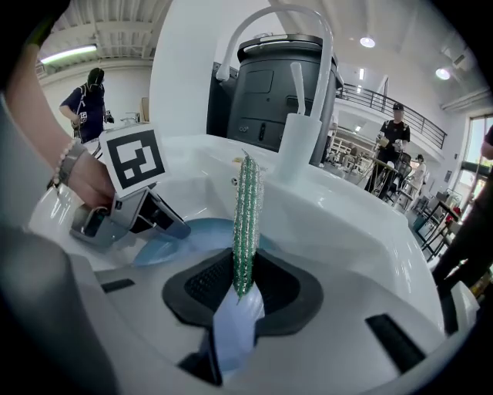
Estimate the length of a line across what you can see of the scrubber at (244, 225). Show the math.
Physical size ≈ 2.1 cm
Edges: (234, 225), (258, 227)
Size in the image = √((258 − 234)² + (227 − 225)²) = 24 px
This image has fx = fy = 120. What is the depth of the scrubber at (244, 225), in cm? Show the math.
Depth = focal length × physical size / size in the image = 120 × 2.1 / 24 = 10.5 cm
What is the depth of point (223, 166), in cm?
27.6
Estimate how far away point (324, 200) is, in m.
0.170
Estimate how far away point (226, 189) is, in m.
0.280
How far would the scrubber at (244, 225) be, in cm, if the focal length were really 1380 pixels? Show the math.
Depth = focal length × physical size / size in the image = 1380 × 2.1 / 24 = 120.8 cm
